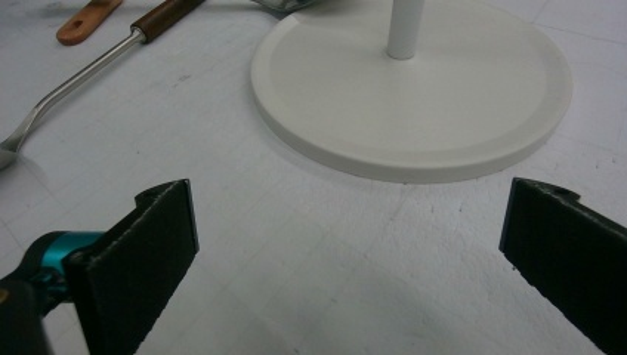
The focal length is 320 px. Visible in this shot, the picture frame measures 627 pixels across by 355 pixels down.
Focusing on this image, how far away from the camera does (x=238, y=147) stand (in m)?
0.189

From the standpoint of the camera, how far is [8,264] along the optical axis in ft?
0.492

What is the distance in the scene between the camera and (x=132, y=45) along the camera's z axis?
26.4cm

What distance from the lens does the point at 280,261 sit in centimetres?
14.2

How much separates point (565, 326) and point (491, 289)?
1.03 inches

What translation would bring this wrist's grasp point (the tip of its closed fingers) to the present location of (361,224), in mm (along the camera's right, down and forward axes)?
(13, 16, 39)

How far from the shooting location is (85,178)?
0.596 feet

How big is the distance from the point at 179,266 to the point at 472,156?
139mm

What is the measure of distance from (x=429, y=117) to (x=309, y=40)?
0.376 ft

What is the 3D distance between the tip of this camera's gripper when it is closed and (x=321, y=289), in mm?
45

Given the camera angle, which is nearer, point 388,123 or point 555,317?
point 555,317

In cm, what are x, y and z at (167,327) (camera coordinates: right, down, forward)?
(-5.8, 6.0, 12.7)

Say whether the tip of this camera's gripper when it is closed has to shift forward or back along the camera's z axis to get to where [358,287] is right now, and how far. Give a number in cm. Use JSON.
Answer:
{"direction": "forward", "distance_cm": 2.0}

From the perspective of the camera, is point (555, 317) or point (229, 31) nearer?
point (555, 317)

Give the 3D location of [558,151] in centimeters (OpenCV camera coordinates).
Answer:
(13.1, -1.3, 17.0)

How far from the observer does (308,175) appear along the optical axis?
6.78 inches

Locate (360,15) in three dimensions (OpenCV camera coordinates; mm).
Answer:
(37, -130, 258)

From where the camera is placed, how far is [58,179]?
0.599 feet

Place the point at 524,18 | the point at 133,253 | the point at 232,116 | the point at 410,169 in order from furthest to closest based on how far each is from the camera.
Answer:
the point at 524,18
the point at 232,116
the point at 410,169
the point at 133,253

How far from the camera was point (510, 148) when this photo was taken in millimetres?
159

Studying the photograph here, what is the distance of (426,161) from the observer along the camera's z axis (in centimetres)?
15.7

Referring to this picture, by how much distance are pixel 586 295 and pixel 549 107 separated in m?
0.145

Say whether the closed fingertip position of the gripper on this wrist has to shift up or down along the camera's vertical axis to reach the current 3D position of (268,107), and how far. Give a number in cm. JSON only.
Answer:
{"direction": "up", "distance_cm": 4.8}

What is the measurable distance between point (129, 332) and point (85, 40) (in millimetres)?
324

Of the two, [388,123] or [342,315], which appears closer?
[342,315]

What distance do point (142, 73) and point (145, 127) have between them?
69mm

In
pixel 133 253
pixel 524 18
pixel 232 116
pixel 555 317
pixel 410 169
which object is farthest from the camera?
pixel 524 18
